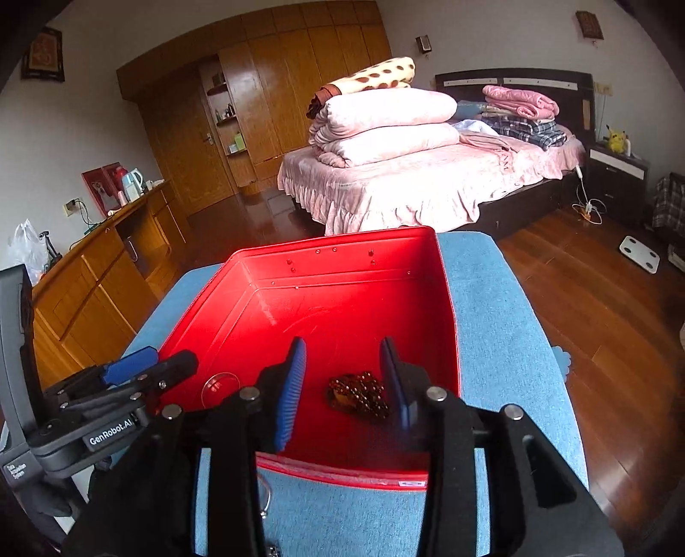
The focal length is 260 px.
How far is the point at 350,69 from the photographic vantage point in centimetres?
270.1

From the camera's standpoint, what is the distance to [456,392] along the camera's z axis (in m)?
0.122

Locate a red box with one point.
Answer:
(445,300)

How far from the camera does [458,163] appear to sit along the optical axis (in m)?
0.921

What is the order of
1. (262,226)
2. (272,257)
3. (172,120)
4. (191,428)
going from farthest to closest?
(172,120)
(262,226)
(272,257)
(191,428)

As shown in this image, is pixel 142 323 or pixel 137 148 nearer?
pixel 142 323

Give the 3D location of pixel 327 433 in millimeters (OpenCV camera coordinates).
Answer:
(-12, 118, 181)

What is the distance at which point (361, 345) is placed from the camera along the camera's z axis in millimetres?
248

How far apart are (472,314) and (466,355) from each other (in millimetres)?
51

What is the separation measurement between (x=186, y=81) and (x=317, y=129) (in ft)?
10.315

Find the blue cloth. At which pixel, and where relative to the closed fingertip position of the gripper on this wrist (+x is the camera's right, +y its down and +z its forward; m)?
(505, 342), offset (0.149, 0.020, 0.076)

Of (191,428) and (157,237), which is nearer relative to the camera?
(191,428)

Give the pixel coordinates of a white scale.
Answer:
(640, 253)

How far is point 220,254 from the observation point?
6.534 feet

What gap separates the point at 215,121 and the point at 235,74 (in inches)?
27.67

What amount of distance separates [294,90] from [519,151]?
2861mm

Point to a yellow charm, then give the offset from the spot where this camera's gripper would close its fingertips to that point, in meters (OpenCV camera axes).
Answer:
[359, 396], offset (0.011, 0.046, 0.048)

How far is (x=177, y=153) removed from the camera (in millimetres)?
2915

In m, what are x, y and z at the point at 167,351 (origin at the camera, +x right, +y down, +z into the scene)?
(-0.169, 0.068, 0.207)

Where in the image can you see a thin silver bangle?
(220, 385)

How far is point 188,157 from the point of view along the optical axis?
3.014 metres

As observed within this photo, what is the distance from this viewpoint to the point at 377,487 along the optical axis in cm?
13.6
